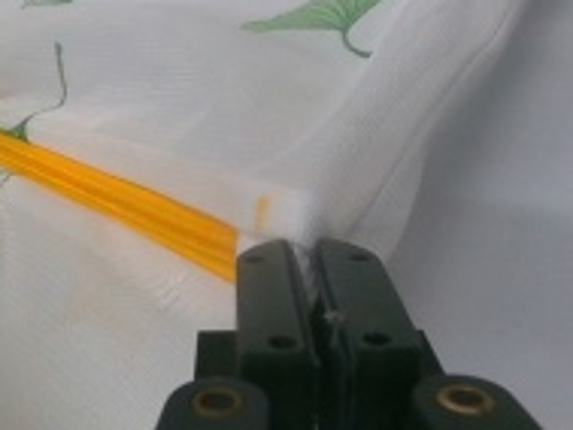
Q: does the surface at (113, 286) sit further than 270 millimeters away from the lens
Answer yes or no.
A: No
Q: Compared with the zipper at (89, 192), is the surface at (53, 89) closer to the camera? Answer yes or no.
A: No
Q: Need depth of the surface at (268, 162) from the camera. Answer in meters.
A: Approximately 0.173 meters
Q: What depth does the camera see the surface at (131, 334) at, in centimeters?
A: Approximately 16.8 centimeters
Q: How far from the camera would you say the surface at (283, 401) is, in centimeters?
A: Approximately 7.8 centimeters
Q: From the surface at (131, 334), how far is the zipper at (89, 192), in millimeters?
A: Approximately 48 millimeters
